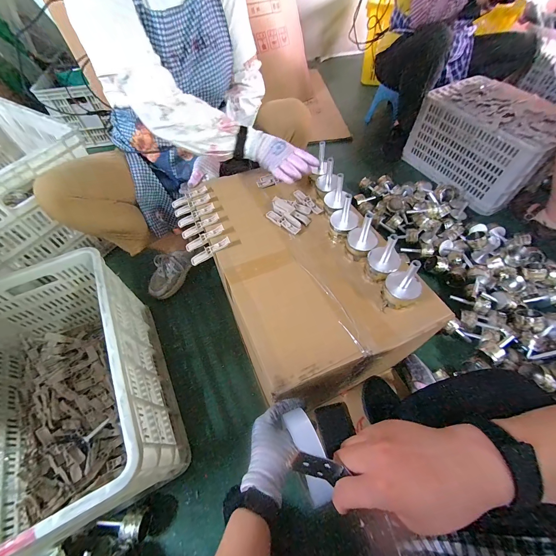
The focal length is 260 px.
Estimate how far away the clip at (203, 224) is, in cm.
62.9
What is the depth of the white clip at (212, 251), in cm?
58.6
